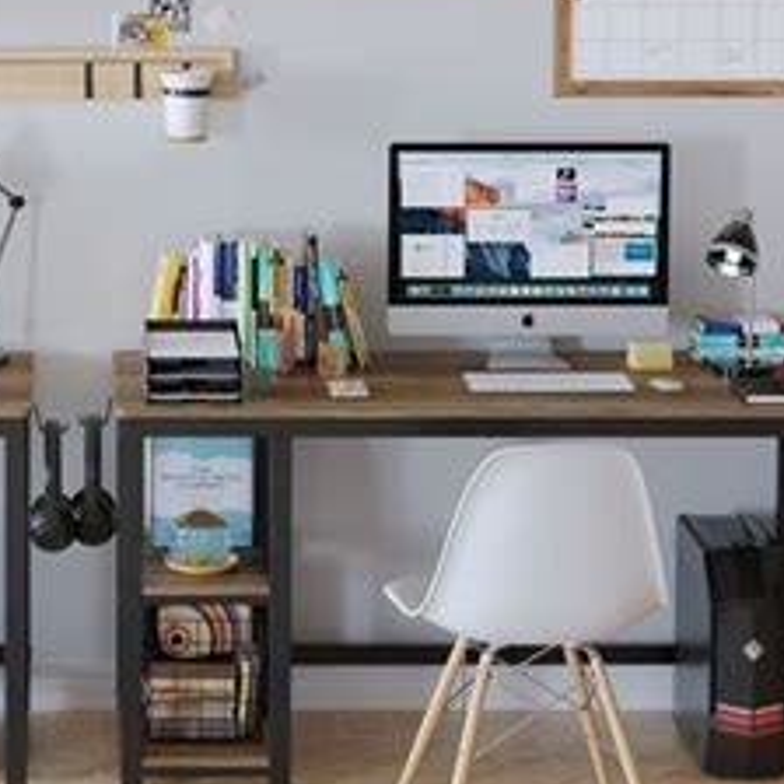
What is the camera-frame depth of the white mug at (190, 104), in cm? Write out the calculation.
Opposite edges: (186, 66), (186, 143)
Physical size parallel to the image plane ≈ 13.5 cm
Apparent size = 143 - 66 = 77 px
Focal length ≈ 3430 px
Distance = focal length * physical size / apparent size = 3430 * 13.5 / 77 = 601.4 cm
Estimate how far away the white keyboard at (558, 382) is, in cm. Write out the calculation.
Opposite edges: (463, 380), (632, 382)
Physical size parallel to the image plane ≈ 29.3 cm
Apparent size = sqrt((632 - 463)^2 + (382 - 380)^2) = 169 px
Distance = focal length * physical size / apparent size = 3430 * 29.3 / 169 = 594.7 cm
